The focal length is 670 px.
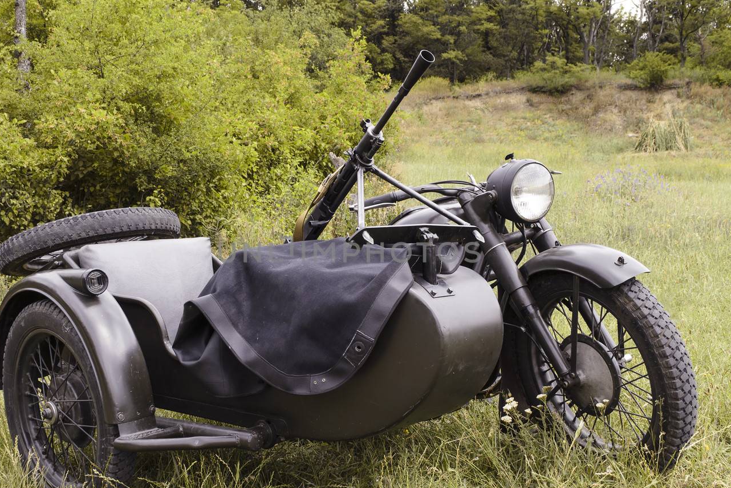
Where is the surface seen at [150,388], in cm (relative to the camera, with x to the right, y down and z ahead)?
(-73, 49, 226)

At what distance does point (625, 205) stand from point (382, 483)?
740 cm

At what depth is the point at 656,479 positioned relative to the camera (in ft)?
7.19

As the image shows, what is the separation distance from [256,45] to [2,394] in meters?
16.2

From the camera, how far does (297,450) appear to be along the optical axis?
2.82 m

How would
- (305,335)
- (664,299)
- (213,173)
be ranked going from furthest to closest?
(213,173)
(664,299)
(305,335)

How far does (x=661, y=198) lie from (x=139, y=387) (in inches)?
339

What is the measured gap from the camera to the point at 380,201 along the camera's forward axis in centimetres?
268

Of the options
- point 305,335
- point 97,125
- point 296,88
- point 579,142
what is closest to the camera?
point 305,335

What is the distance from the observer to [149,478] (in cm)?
257

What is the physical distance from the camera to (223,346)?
222 cm

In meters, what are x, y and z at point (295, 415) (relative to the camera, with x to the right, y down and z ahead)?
(-0.22, 0.55, 2.14)

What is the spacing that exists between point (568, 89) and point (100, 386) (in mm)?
31942

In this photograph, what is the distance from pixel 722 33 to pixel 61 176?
3561 cm

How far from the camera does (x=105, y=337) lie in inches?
87.3

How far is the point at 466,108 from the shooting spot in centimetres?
3113

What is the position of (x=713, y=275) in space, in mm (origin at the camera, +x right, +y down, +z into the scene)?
(2811, 254, 5492)

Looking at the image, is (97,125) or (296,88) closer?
(97,125)

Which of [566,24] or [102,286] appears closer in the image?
[102,286]

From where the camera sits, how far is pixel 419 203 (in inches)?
118

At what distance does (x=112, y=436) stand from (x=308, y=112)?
870 centimetres

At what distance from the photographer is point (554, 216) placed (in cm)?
838

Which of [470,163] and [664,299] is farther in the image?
[470,163]
